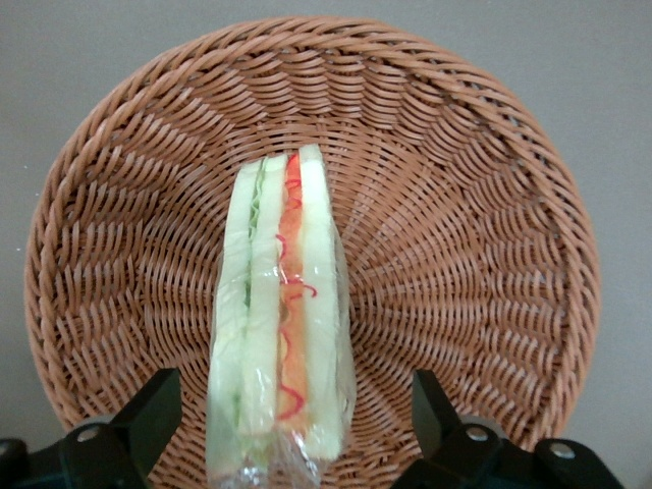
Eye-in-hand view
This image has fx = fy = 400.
Find the basket. Give the pixel, then the depth in cm.
x=458, y=204, 23.3 centimeters
Depth estimate for the spot at x=52, y=370, please. Use cm. Tell me briefly.
That's 20.9 centimeters.
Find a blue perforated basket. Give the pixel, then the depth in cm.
The camera can't see the blue perforated basket from here.
Measure the straight-line distance from the spot at x=356, y=219 to the spot at x=26, y=286. Use cm. Tell me briefly.
Just about 17.8 centimeters.
